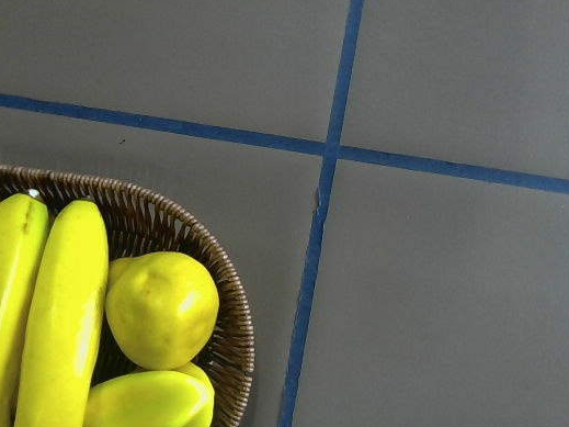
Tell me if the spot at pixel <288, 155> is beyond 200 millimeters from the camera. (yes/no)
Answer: yes
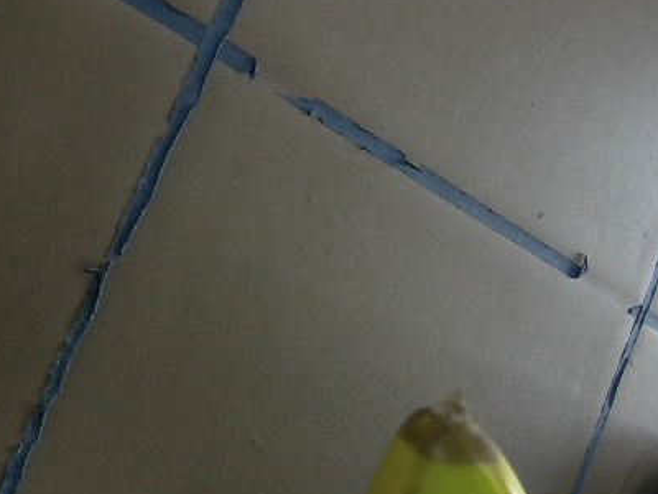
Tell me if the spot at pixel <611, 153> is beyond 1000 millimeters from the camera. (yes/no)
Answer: no
